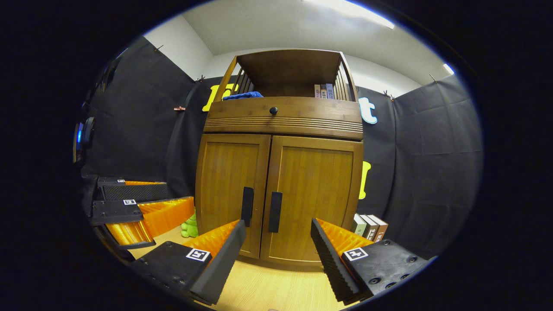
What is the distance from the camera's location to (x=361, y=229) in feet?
1.34

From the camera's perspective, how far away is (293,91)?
2.790 ft

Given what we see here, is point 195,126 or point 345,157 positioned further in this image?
point 195,126

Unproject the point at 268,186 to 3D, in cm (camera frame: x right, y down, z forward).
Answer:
(-2.5, 9.4, 40.1)

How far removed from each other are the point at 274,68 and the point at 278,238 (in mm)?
986

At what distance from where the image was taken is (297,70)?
2.249 ft

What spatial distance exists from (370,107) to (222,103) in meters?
1.13

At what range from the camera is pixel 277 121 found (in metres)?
0.42

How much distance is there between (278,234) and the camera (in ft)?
1.26

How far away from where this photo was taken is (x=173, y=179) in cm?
82.2

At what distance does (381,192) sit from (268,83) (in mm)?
1296

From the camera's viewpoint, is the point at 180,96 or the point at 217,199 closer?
the point at 217,199

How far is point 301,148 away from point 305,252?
39.6 cm

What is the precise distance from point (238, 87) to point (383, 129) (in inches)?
45.51

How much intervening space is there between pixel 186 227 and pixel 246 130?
0.61 metres

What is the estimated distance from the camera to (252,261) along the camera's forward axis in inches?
17.59

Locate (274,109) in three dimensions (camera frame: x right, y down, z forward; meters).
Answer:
(-0.011, -0.175, 0.412)

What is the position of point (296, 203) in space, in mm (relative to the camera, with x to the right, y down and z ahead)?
(54, 148, 381)

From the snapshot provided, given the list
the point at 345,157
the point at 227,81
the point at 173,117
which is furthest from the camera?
the point at 173,117

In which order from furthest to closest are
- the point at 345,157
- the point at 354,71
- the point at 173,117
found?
the point at 354,71, the point at 173,117, the point at 345,157

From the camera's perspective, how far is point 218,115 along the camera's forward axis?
0.46 m

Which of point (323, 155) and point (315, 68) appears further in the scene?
point (315, 68)

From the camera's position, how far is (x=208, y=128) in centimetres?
45.8
